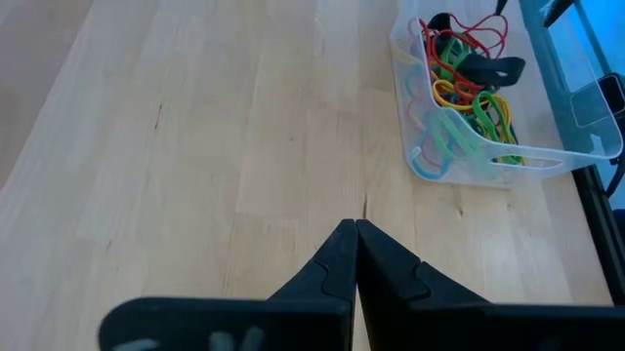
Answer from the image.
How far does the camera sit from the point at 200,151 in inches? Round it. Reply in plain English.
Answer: 9 inches or so.
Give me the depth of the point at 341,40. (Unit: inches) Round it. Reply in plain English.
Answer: I'd say 12 inches.
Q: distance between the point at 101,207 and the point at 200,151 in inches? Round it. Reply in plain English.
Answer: It comes to 3 inches.
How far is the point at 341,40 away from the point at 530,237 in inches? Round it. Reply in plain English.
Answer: About 10 inches, straight-line.
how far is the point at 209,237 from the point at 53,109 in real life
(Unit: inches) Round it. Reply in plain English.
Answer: It's about 6 inches.
